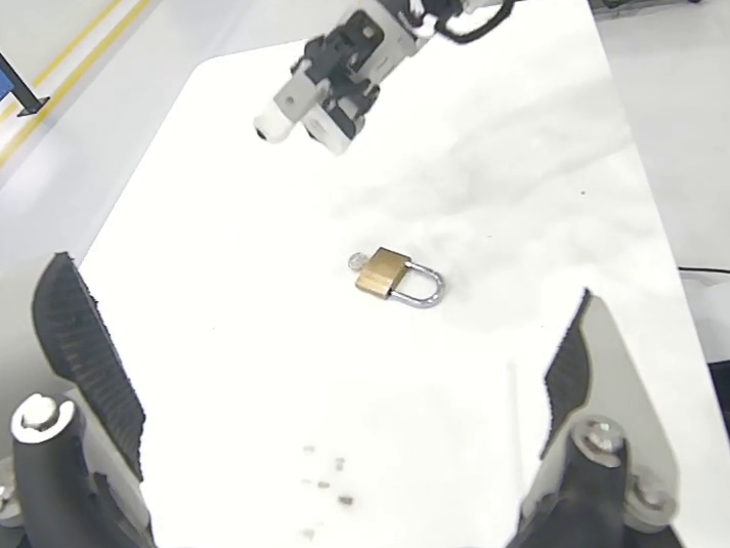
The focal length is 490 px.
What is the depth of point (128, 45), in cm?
258.6
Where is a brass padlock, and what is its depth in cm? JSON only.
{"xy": [383, 269], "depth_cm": 43.3}
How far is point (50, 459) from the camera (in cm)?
7.1
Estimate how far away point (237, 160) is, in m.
0.608
